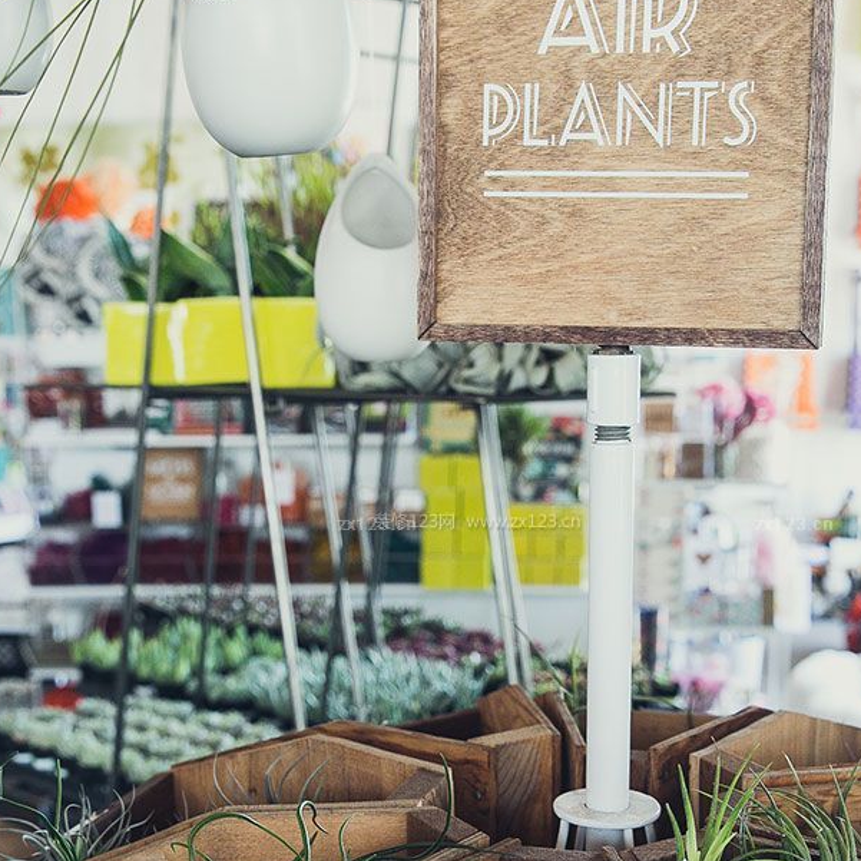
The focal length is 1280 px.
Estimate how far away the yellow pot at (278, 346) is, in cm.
216.8
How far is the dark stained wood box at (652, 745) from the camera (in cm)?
123.3
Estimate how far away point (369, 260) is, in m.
1.524
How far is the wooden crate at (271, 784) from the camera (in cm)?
122.9
